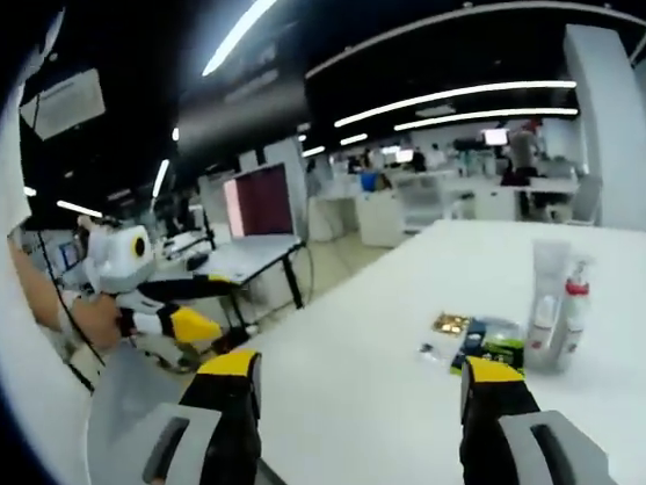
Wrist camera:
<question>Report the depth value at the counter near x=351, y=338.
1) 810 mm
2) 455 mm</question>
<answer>2</answer>
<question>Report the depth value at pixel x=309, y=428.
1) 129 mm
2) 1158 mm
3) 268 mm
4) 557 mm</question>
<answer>3</answer>
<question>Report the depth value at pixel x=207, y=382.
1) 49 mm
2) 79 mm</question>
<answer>2</answer>
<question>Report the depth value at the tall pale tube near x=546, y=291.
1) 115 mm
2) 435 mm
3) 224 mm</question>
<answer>3</answer>
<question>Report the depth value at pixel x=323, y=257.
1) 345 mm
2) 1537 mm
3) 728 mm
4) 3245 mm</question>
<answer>4</answer>
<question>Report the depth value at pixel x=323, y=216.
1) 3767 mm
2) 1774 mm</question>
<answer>1</answer>
